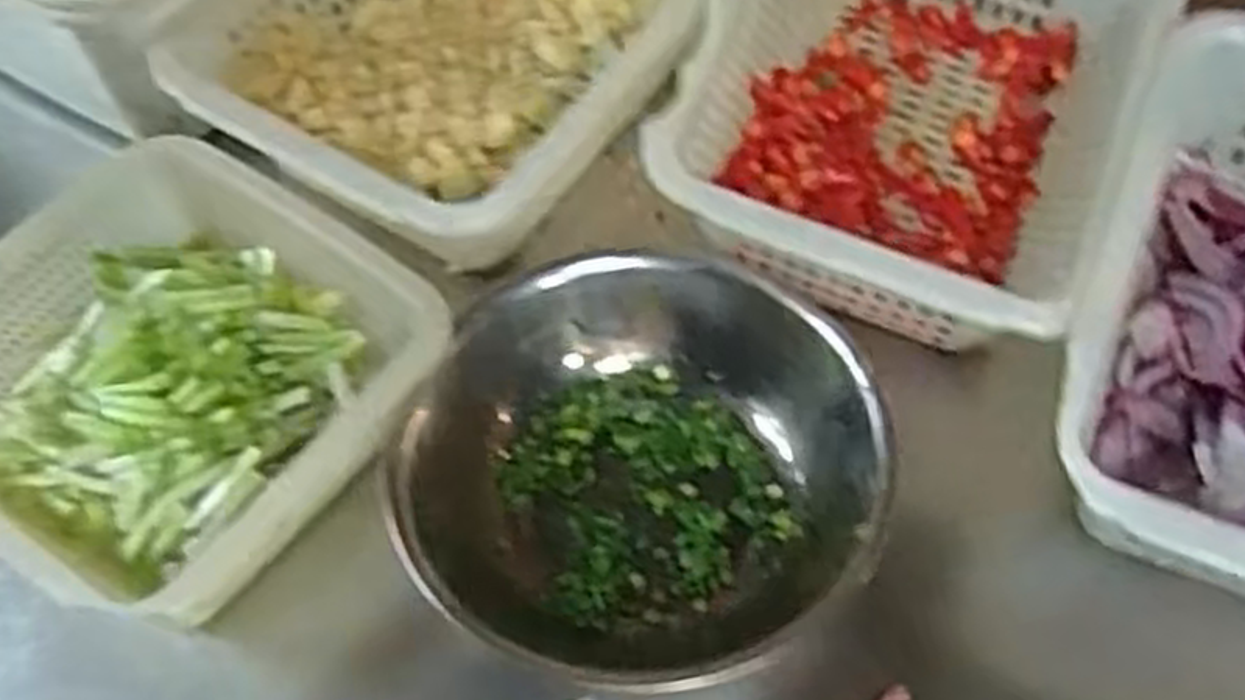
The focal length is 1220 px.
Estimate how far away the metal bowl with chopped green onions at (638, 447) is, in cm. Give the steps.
Edge pixels: (382, 473), (893, 473)
Actual size ≈ 20.1 cm
Apparent size = 893 − 382 = 511 px
Distance = focal length × actual size ÷ apparent size = 1220 × 20.1 ÷ 511 = 48.0 cm
